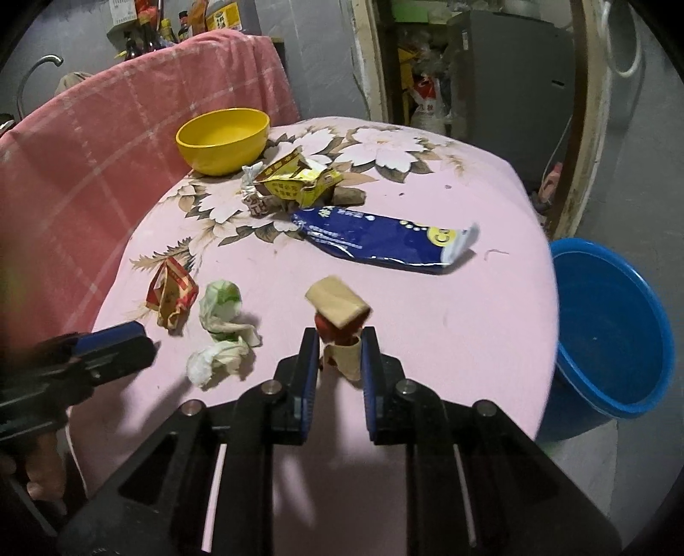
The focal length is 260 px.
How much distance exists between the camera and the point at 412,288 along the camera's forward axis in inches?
6.67

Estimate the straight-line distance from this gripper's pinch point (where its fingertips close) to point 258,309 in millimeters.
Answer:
71

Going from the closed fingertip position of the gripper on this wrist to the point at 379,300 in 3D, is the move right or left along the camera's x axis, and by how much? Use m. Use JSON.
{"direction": "right", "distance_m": 0.026}

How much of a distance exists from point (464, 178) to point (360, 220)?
0.452 ft

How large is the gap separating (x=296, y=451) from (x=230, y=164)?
1.073 ft

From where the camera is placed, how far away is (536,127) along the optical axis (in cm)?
73.6

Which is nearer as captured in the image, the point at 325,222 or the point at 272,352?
the point at 272,352

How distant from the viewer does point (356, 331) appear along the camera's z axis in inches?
4.41

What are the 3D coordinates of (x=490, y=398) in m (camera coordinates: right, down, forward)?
(0.086, 0.071, 0.116)

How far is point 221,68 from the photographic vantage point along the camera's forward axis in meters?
0.348

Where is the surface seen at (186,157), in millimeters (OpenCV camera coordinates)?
(-203, -154, 288)

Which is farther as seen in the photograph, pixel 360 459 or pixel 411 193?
pixel 411 193

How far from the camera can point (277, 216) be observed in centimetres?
25.4

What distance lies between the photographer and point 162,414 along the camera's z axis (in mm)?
123

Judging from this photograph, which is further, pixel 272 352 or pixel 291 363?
pixel 272 352

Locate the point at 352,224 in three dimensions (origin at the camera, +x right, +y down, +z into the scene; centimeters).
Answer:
(1.2, -3.8, 20.7)

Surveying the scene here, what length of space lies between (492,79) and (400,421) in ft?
3.761

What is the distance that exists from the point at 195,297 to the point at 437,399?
0.182 metres

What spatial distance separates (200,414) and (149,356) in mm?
77

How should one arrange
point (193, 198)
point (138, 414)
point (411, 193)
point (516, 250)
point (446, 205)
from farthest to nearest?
point (193, 198) > point (411, 193) > point (446, 205) > point (516, 250) > point (138, 414)

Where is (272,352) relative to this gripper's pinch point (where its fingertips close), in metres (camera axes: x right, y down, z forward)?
(-0.040, 0.012, 0.021)

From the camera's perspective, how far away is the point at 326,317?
0.109 metres

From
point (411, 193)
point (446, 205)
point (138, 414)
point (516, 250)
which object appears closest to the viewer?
point (138, 414)

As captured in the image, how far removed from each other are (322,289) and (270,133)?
1.257ft

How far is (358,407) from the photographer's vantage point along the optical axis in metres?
0.123

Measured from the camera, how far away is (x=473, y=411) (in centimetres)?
6.3

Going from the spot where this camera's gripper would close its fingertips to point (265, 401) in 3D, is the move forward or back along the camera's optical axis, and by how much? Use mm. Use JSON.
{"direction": "back", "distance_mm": 58}
